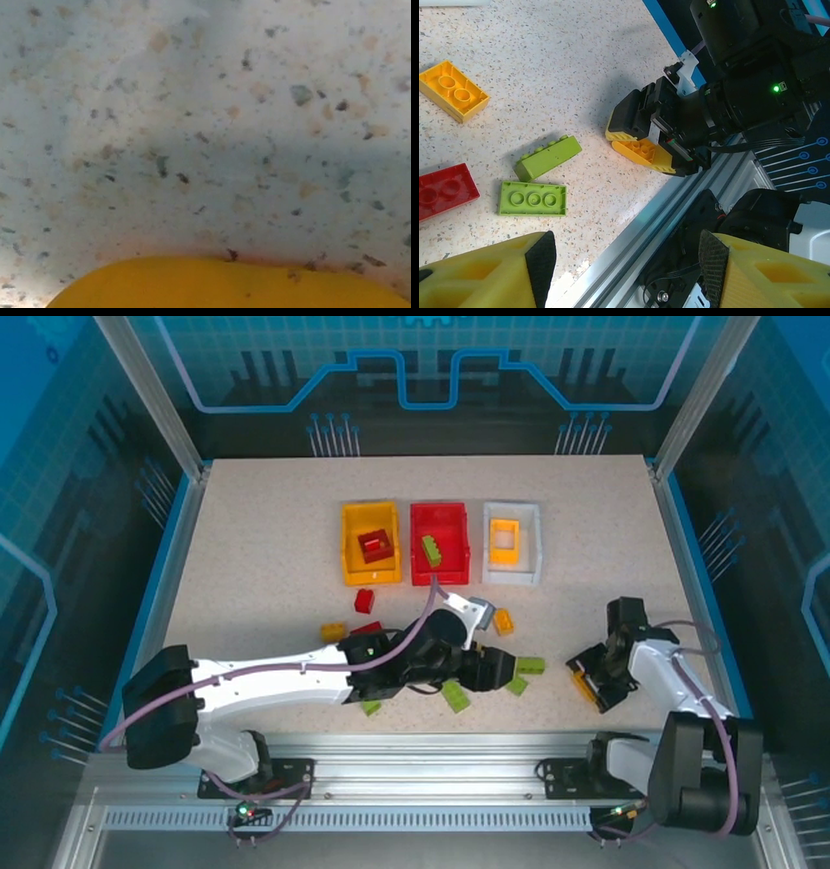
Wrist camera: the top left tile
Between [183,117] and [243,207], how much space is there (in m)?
0.020

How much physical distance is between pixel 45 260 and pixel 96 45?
1.96 inches

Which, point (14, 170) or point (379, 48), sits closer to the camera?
point (379, 48)

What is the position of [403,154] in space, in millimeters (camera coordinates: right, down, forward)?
(32, 0, 72)

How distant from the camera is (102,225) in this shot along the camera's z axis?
0.301ft

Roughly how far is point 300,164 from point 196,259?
0.027 metres

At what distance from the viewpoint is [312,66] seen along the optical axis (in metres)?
0.069

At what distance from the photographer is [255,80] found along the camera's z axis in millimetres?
71

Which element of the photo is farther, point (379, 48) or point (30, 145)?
point (30, 145)

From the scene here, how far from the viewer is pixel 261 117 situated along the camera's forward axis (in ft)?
0.243

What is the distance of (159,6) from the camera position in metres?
0.069

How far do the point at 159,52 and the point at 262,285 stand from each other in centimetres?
4.3

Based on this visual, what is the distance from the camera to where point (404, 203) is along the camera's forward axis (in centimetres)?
7.6

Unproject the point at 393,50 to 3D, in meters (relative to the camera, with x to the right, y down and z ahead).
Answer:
(0.027, -0.015, 0.065)

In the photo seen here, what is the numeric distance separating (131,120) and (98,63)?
1.1cm

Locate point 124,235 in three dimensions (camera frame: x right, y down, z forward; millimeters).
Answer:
(-16, 16, 91)

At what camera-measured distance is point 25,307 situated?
10.8cm

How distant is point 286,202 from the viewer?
0.080 meters

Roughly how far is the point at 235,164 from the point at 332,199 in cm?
1.8

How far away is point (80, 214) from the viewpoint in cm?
9.1
